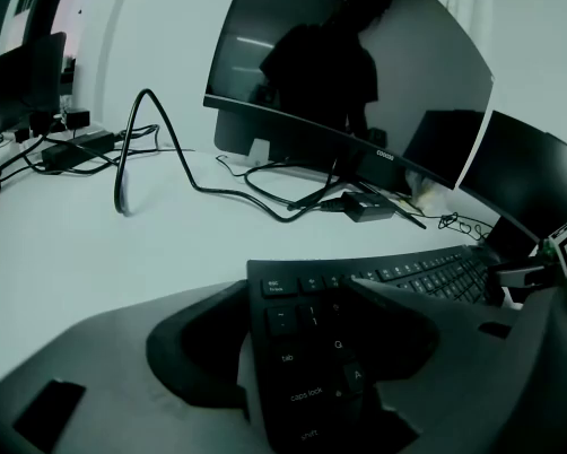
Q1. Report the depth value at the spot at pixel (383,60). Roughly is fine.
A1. approx. 16 cm

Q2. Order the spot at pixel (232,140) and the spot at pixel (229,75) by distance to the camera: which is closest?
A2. the spot at pixel (229,75)

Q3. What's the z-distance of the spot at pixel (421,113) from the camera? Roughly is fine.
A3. approx. 21 cm

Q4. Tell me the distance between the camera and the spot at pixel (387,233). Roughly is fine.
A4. approx. 26 cm

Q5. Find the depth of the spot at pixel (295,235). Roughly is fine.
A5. approx. 19 cm

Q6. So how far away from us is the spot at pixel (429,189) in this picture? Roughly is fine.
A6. approx. 37 cm

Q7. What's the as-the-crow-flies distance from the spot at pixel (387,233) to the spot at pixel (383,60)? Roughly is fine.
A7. approx. 28 cm

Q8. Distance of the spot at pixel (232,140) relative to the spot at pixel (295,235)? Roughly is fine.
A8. approx. 24 cm

